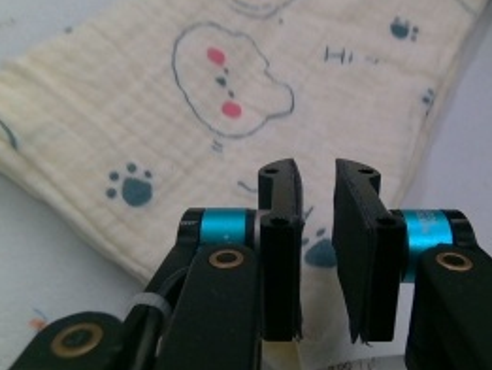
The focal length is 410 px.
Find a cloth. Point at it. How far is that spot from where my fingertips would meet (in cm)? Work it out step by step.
Where the fingertips would meet: pixel (310, 202), depth ≈ 11.4 cm
Cloth: pixel (274, 57), depth ≈ 18.6 cm
Forward = object depth - fingertip depth = 18.6 - 11.4 = 7.2 cm
Right of the fingertips ≈ -1.0 cm
Down from the fingertips ≈ -6.1 cm
Straight-line distance = √(forward² + right² + down²) = √(7.2² + (-1.0)² + (-6.1)²) = 9.5 cm
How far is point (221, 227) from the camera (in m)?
0.08
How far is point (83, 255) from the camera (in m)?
0.13
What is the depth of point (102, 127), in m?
0.14
